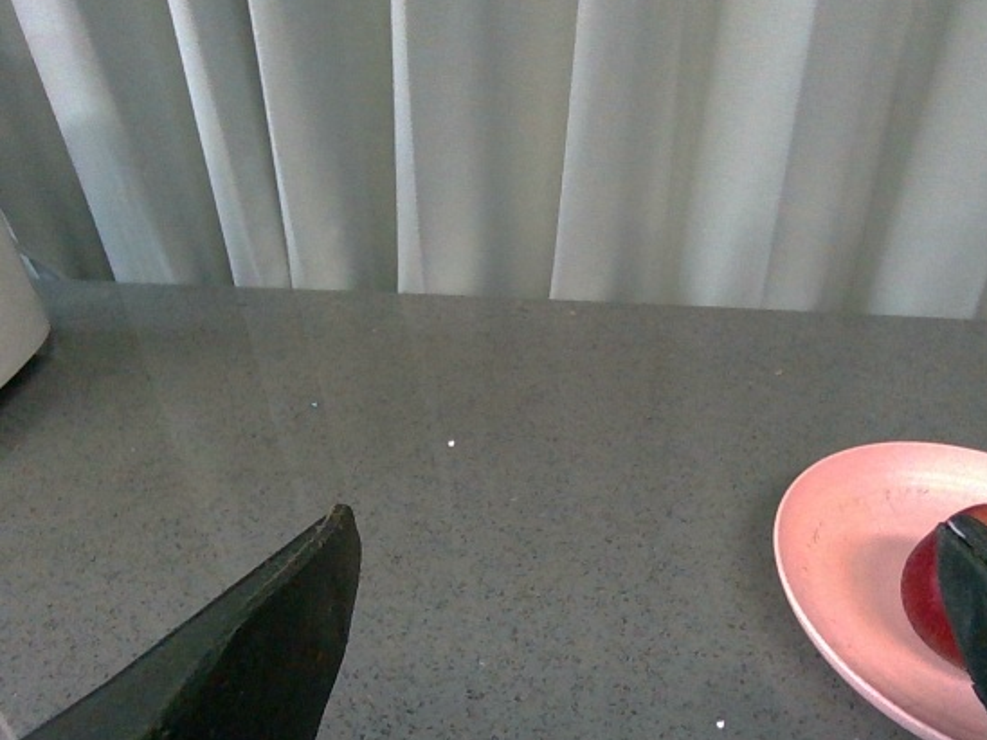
Prompt: the plate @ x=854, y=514 less than 0.2 metres from the end effector fingertips
Response: nope

